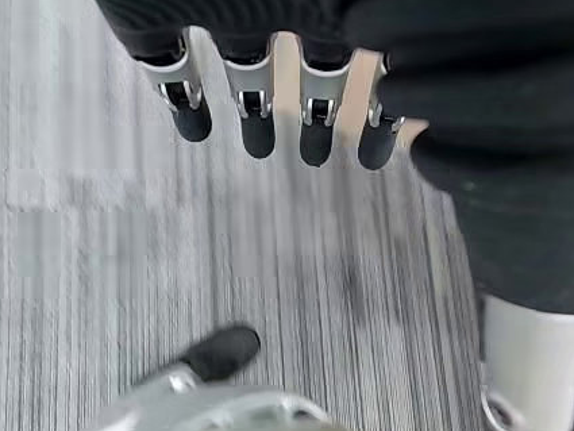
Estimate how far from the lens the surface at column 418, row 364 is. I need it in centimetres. 64
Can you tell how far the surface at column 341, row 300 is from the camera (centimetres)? 64
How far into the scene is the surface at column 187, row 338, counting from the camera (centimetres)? 59
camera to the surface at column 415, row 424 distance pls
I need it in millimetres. 610
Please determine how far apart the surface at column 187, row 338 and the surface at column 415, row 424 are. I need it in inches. 14
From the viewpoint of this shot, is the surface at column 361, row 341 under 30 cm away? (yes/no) no
